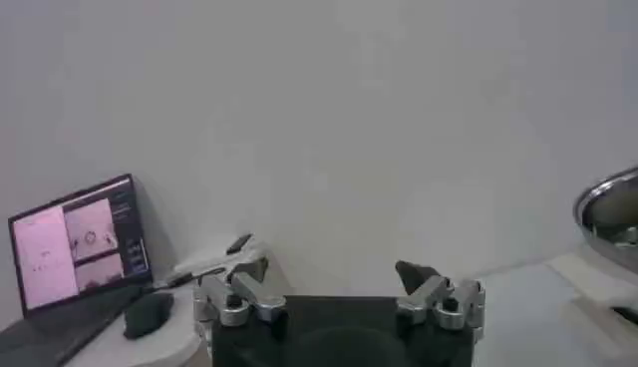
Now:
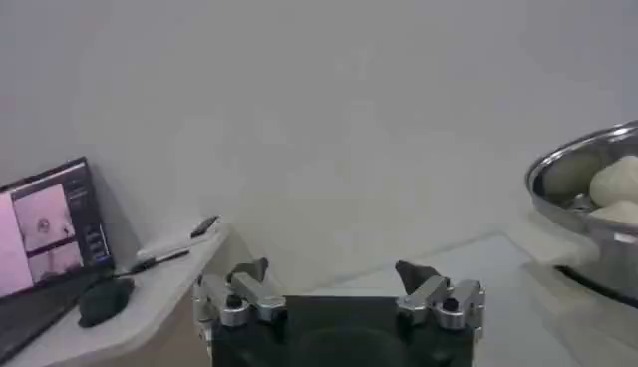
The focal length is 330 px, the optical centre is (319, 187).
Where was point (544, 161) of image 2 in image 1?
[593, 192]
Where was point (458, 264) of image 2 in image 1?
[494, 292]
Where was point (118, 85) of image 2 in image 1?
[164, 107]
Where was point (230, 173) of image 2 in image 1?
[266, 192]
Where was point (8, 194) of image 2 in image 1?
[60, 207]
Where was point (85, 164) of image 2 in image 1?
[130, 180]
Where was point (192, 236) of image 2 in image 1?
[228, 253]
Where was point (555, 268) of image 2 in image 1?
[612, 309]
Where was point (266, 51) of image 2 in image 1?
[305, 76]
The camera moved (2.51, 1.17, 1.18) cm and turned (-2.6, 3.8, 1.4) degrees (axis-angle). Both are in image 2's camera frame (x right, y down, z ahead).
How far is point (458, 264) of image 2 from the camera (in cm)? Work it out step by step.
In image 1: (494, 292)
Lens distortion: small
Without the rotation = (494, 292) rotated by (2.6, -3.8, -1.4) degrees = (467, 269)
Shift in x = 467 − 458 = 9 px, too small to triangulate
Depth ≈ 63.4 cm
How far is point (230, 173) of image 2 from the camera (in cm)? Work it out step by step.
In image 1: (266, 192)
Lens distortion: small
Without the rotation = (266, 192) rotated by (2.6, -3.8, -1.4) degrees = (243, 179)
Shift in x = 243 − 230 = 13 px
Pixels from centre = 243 − 319 = -76 px
Depth = (focal length × move right − pixels from centre × move ahead) / shift = (330 × 2.51 − (-76) × 1.18) / 13 = (828.3 − (-89.68)) / 13 = 917.98 / 13 = 70.6 cm
